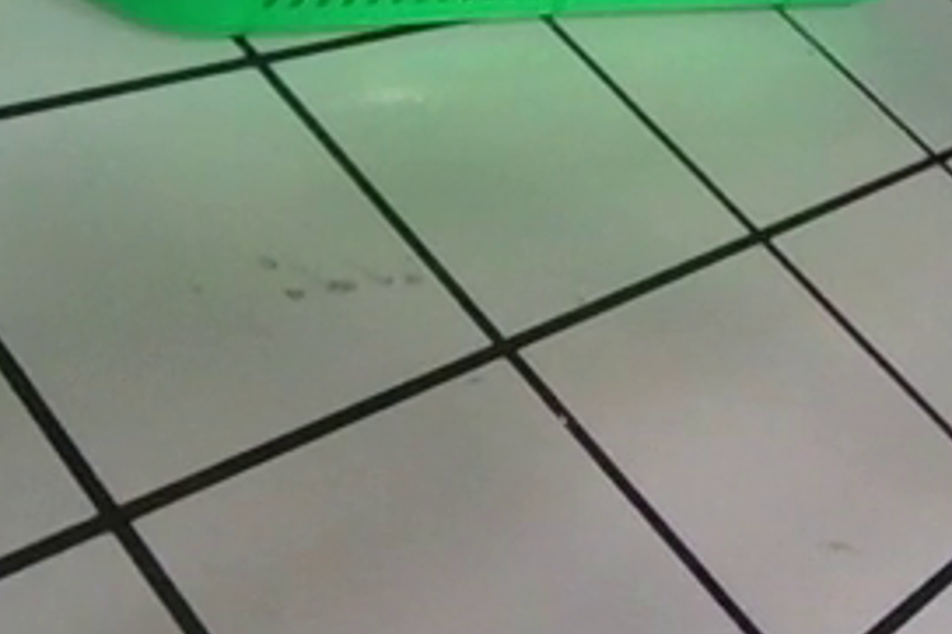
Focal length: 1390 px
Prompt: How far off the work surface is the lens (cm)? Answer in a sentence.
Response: The lens's height over the work surface is 21.6 centimeters.

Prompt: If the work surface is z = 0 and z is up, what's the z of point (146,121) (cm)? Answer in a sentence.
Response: Point (146,121) is 0.0 centimeters above the work surface.

